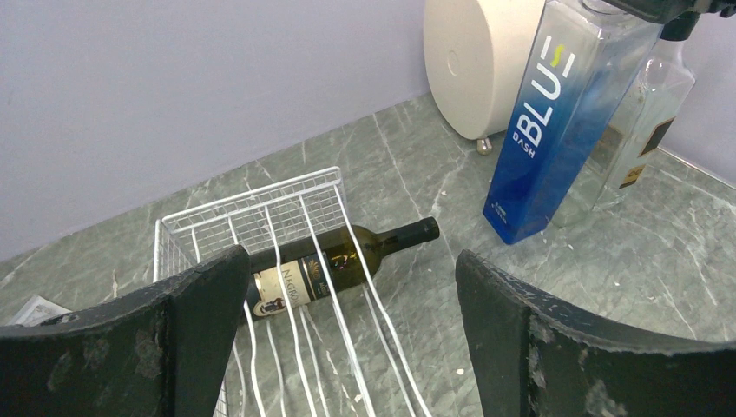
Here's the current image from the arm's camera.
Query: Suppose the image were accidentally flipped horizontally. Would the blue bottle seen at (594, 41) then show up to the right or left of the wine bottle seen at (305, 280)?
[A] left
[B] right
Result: [A]
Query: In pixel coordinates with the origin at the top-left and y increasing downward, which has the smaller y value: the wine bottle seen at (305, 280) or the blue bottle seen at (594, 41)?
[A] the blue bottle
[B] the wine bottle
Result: [A]
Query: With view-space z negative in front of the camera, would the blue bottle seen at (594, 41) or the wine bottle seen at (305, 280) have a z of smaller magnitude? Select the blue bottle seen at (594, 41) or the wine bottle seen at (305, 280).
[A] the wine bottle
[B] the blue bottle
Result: [B]
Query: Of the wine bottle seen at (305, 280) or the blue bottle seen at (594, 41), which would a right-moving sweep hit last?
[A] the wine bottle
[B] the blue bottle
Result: [B]
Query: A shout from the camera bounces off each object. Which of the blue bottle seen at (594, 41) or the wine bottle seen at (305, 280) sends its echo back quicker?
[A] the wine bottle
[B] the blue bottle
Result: [B]
